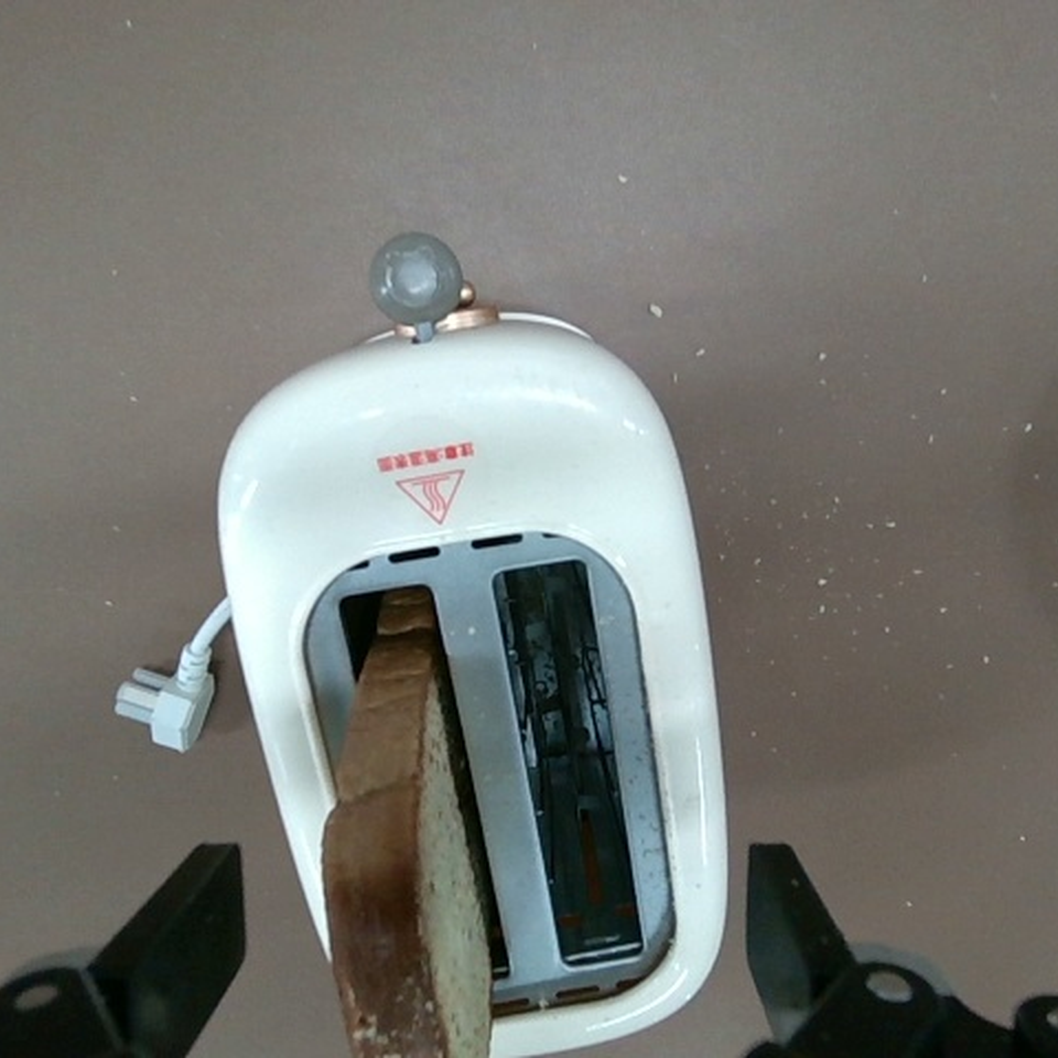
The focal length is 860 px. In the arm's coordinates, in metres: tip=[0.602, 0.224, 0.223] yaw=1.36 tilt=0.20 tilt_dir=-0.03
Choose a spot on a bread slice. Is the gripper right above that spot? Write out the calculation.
Bread slice: at (404, 893)
Where the gripper would land: (503, 689)
Offset right in the image: about -0.019 m
Offset up in the image: about -0.012 m
Image right, in the arm's axes = (cos(yaw), sin(yaw)) = (cos(1.36), sin(1.36)) = (0.209, 0.978)
Image up, in the arm's axes = (-sin(yaw), cos(yaw)) = (-0.978, 0.209)
Move = offset right * image right + offset up * image up = -0.019 * (0.209, 0.978) + (-0.012) * (-0.978, 0.209) = (0.008, -0.021) m
Target = tip + move = (0.602, 0.224) + (0.008, -0.021) = (0.610, 0.203) m
Distance to move = sqrt(0.008^2 + (-0.021)^2) = 0.022 m
Lined up (within 0.02 m)? 0.022 >= 0.02, so no
